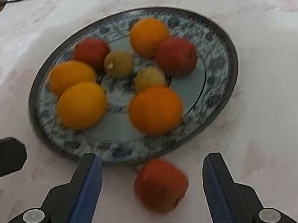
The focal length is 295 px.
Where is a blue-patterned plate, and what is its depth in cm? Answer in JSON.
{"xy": [215, 61], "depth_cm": 23.5}
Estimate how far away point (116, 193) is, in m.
0.183
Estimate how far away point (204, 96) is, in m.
0.215
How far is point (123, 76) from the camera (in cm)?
24.5
